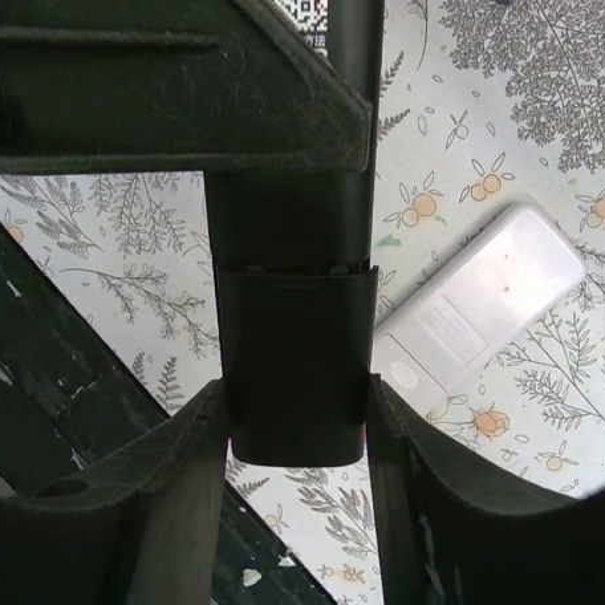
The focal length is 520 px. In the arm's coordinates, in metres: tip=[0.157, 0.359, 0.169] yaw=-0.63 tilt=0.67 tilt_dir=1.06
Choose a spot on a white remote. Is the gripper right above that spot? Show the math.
White remote: pixel (520, 266)
Where the gripper would land: (299, 391)
Offset right in the image: about 0.101 m
Offset up in the image: about 0.025 m
Image right, in the arm's axes = (cos(yaw), sin(yaw)) = (cos(-0.63), sin(-0.63)) = (0.808, -0.589)
Image up, in the arm's axes = (-sin(yaw), cos(yaw)) = (0.589, 0.808)
Move = offset right * image right + offset up * image up = 0.101 * (0.808, -0.589) + 0.025 * (0.589, 0.808) = (0.096, -0.039) m
Goal = tip + move = (0.157, 0.359) + (0.096, -0.039) = (0.253, 0.320) m
Distance to move = sqrt(0.096^2 + (-0.039)^2) = 0.104 m
Lined up (within 0.02 m)? 0.104 >= 0.02, so no
